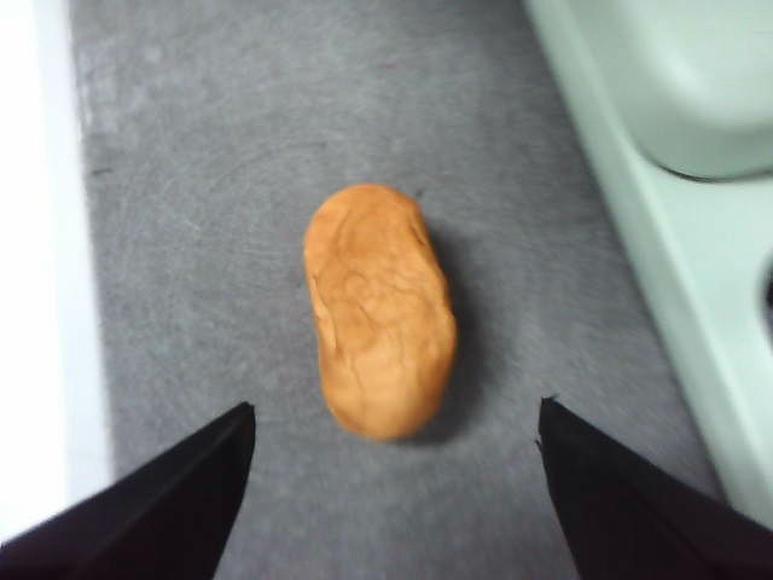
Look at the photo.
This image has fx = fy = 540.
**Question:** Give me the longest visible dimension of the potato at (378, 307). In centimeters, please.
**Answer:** About 9.0 cm

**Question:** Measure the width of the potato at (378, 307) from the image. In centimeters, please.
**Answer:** About 4.6 cm

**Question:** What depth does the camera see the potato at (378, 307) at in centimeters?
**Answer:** About 18.0 cm

